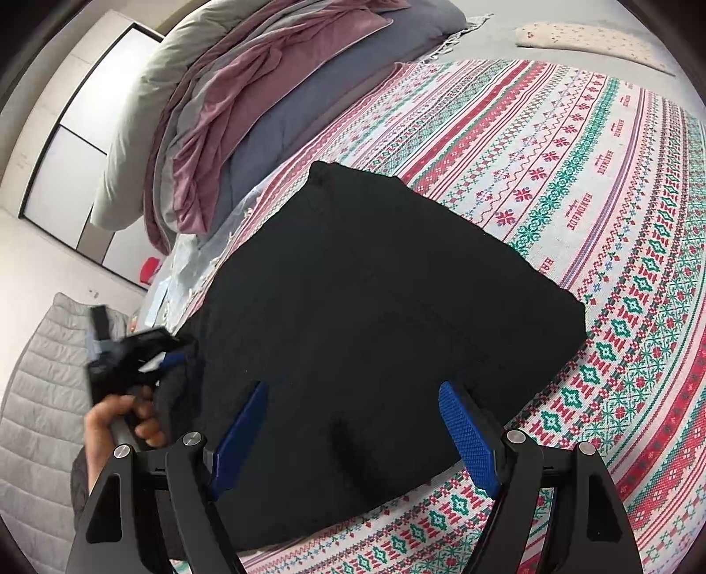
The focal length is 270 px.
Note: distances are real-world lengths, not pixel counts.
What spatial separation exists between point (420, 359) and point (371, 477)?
0.084 metres

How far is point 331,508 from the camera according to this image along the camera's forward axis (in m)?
0.150

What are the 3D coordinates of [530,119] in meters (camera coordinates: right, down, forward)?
(0.194, -0.204, 0.198)

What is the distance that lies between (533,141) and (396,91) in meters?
0.333

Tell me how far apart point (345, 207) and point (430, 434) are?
0.702ft

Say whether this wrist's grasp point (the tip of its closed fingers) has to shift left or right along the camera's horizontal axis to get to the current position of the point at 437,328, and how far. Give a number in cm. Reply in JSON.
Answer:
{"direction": "right", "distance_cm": 5.2}

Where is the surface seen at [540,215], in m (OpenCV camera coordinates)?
(0.146, -0.070, 0.168)

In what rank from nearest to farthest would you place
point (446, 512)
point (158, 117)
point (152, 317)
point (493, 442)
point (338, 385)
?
point (493, 442)
point (446, 512)
point (338, 385)
point (158, 117)
point (152, 317)

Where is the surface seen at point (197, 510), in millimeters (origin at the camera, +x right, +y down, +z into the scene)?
(-37, 49, 42)

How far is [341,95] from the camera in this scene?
45.3 cm

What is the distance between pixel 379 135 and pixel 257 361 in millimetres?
353

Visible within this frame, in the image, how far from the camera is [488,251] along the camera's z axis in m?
0.163

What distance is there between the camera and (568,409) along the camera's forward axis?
4.48 inches

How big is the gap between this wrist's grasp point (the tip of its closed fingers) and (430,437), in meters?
0.062

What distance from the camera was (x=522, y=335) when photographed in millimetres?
131

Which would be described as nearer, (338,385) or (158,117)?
(338,385)

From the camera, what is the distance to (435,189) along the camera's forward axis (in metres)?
0.249

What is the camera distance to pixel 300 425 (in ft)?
0.627

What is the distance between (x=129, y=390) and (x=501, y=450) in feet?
0.939

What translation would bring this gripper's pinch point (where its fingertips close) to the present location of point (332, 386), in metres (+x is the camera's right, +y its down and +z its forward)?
(-0.017, 0.023, 0.063)

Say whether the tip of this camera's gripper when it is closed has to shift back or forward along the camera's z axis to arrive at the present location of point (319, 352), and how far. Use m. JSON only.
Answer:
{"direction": "forward", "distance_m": 0.081}

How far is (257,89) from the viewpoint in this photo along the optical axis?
0.389 meters

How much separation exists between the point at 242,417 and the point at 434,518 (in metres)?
0.140

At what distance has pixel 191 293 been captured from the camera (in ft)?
1.839

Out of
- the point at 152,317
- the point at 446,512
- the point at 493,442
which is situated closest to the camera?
the point at 493,442

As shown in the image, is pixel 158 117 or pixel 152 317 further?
pixel 152 317

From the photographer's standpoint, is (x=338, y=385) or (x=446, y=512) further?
(x=338, y=385)
